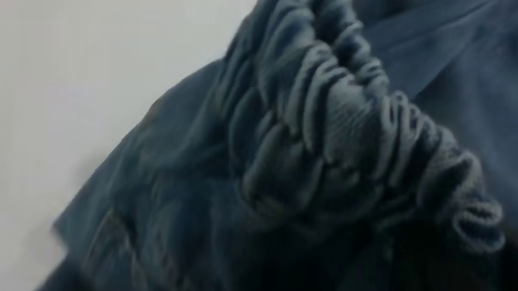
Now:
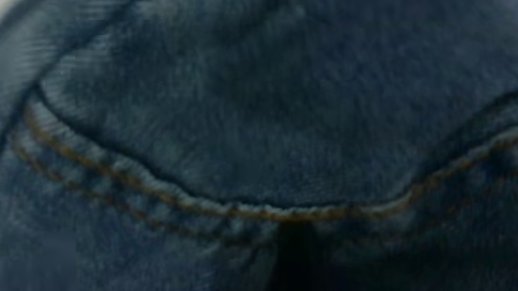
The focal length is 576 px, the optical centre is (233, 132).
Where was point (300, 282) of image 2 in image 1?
on the gripper
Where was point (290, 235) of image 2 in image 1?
on the gripper
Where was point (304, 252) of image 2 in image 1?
on the gripper
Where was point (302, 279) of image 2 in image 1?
on the gripper
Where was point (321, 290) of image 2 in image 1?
on the gripper
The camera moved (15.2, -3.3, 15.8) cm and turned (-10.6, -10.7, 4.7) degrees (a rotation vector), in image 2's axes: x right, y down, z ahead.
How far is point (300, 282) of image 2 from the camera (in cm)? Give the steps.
In image 1: it moves with the camera, so can't triangulate
Estimated depth ≈ 10.0 cm
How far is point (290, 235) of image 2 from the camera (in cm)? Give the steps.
In image 1: it moves with the camera, so can't triangulate
Estimated depth ≈ 11.9 cm
